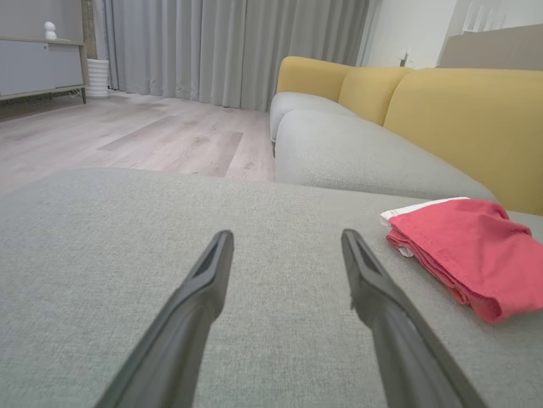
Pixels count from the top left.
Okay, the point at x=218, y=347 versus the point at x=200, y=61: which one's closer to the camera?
The point at x=218, y=347.
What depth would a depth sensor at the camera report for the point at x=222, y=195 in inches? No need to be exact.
15 inches.
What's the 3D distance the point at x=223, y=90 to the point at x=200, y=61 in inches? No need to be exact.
16 inches.
